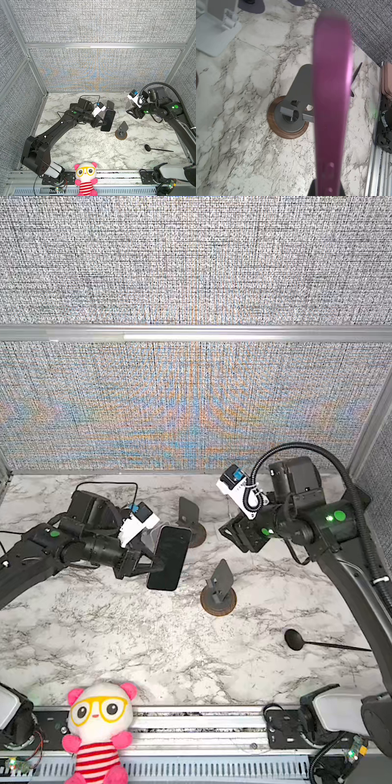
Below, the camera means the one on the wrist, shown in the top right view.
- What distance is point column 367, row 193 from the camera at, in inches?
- Looks like 12.5 in.
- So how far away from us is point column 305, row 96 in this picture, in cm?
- Roughly 25.0 cm.
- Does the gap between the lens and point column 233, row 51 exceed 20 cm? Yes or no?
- Yes.
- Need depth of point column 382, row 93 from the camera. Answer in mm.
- About 503 mm from the camera.
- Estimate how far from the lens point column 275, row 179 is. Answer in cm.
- The depth is 26.9 cm.
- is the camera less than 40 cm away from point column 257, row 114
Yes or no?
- Yes.
